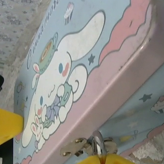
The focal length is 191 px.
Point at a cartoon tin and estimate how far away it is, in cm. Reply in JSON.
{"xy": [91, 69], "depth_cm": 9.3}
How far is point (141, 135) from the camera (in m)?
0.132
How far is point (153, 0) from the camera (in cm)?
6.8
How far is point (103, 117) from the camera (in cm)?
9.5
